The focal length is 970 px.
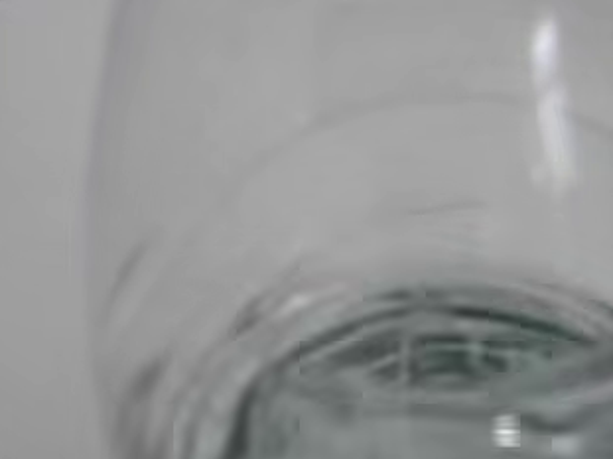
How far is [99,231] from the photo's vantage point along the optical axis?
33.8 cm

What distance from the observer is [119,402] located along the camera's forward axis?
266mm

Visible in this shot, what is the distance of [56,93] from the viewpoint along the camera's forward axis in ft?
1.470

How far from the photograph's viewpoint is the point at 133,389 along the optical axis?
0.268m

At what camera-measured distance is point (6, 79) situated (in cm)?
46.9

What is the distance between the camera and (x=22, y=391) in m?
0.279

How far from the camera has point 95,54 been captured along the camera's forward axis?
48.4cm

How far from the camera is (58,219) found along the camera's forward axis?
1.166ft
